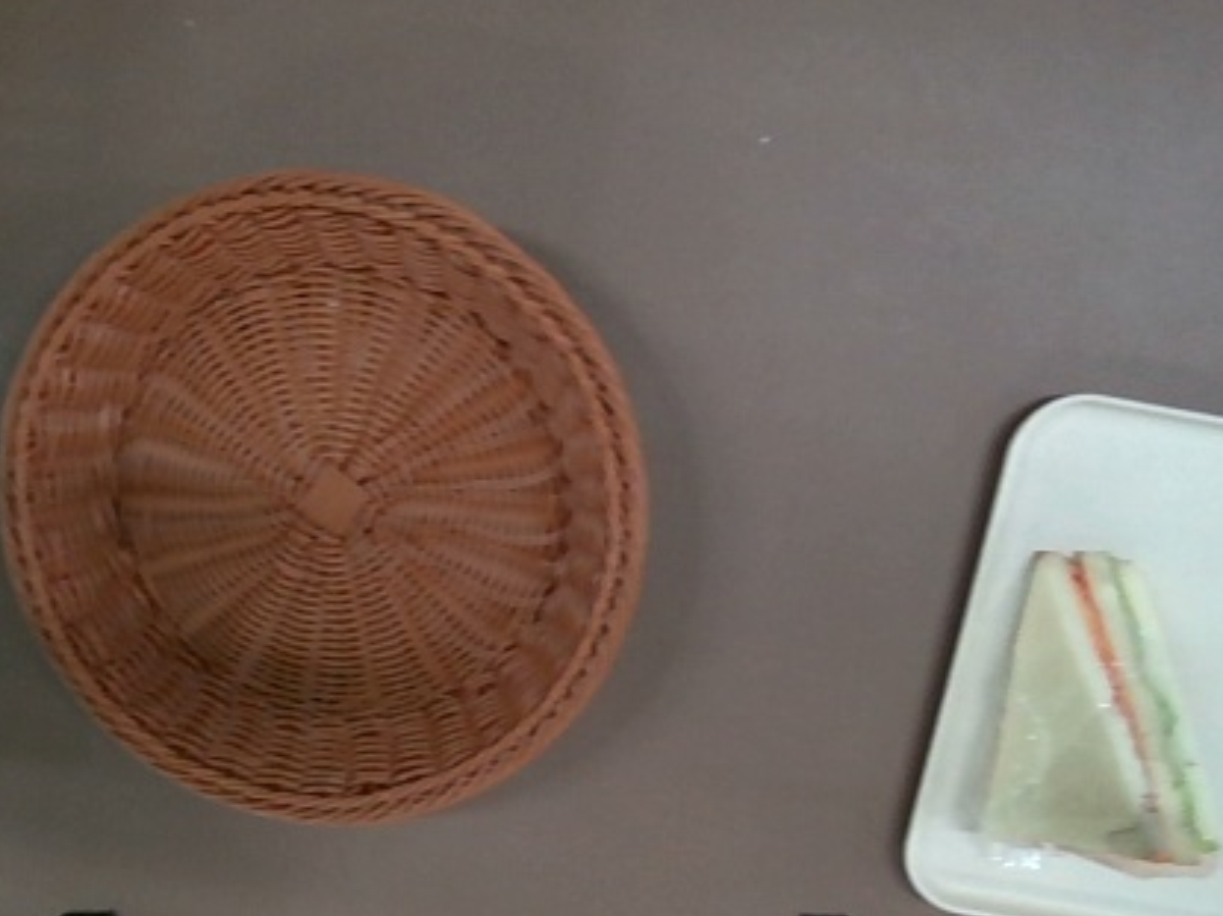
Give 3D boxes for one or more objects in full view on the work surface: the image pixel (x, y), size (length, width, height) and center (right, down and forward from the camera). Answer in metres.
- brown wicker basket: [319, 493], [0.283, 0.279, 0.059], [-0.131, 0.021, 0.525] m

